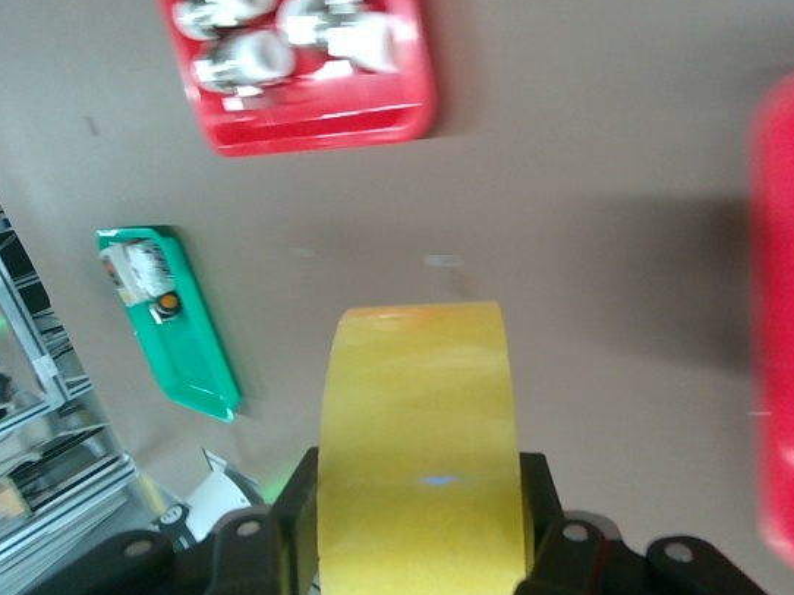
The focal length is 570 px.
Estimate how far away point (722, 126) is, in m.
0.33
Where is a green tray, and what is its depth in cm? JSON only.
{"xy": [182, 349], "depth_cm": 96.2}
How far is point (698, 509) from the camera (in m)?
0.45
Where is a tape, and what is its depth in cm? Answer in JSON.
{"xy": [421, 496], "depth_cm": 13.3}
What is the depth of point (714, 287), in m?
0.37
